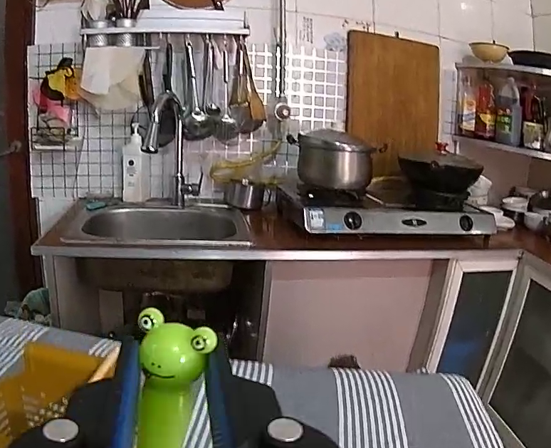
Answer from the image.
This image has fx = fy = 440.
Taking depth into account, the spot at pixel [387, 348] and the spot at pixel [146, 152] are 3 ft apart.
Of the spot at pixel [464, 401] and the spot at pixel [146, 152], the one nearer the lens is the spot at pixel [464, 401].
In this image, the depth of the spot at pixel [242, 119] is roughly 5 ft.
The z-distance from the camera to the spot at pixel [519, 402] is 4 ft.
